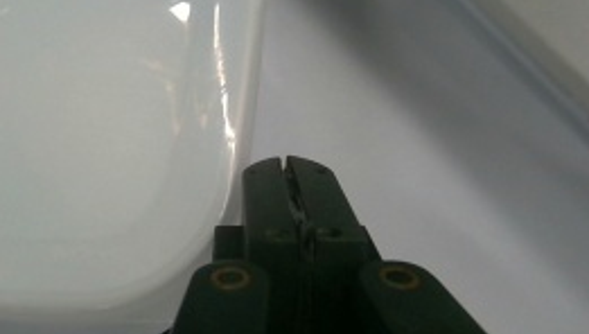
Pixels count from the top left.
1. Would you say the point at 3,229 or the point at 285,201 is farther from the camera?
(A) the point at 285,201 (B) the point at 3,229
(B) the point at 3,229
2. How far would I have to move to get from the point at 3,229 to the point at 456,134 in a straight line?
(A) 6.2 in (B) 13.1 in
(A) 6.2 in
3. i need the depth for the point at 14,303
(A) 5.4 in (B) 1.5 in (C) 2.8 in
(A) 5.4 in
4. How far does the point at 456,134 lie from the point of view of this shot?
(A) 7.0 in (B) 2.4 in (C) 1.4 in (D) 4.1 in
(A) 7.0 in
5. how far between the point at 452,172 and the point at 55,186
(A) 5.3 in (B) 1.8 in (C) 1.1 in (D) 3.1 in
(A) 5.3 in
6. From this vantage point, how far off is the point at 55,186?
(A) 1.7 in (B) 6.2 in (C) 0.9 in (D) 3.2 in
(B) 6.2 in
